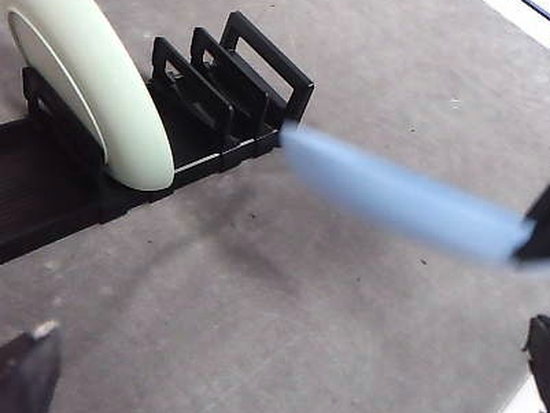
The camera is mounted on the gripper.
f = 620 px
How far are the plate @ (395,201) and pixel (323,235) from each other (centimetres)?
Roughly 20.5 centimetres.

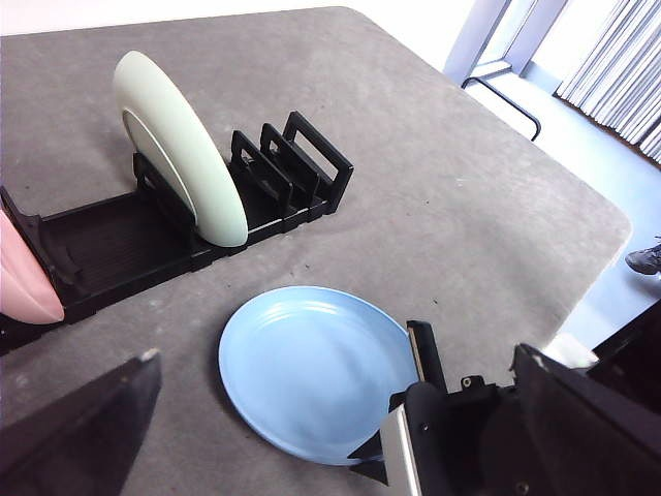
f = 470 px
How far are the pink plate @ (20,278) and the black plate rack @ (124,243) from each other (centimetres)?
Roughly 17.3 centimetres.

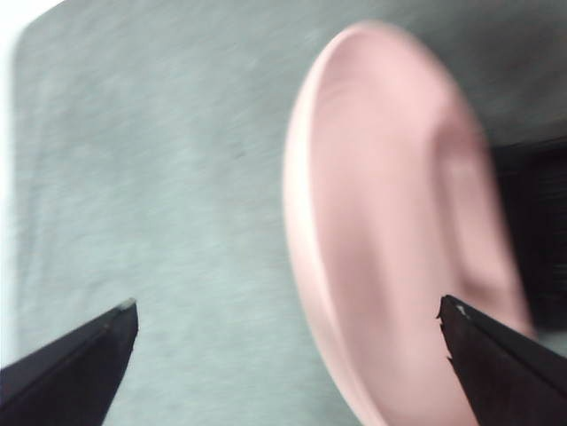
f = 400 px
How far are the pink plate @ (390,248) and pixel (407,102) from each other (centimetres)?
Roughly 8.7 centimetres.

